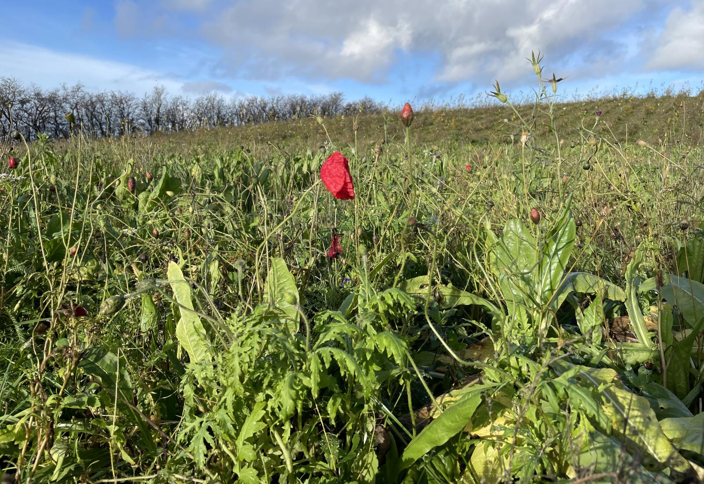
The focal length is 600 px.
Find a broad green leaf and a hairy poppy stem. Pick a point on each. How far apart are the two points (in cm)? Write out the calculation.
Broad green leaf: at (630, 416), depth ≈ 56.1 cm
Hairy poppy stem: at (410, 206), depth ≈ 61.0 cm
Gap across the image ≈ 28.4 cm
Depth gap = 61.0 − 56.1 = 4.9 cm
Total distance = √(gap across the image² + depth gap²) = √(28.4² + 4.9²) = 28.8 cm
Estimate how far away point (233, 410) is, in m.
0.541
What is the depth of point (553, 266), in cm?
78.1
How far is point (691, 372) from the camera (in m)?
0.688
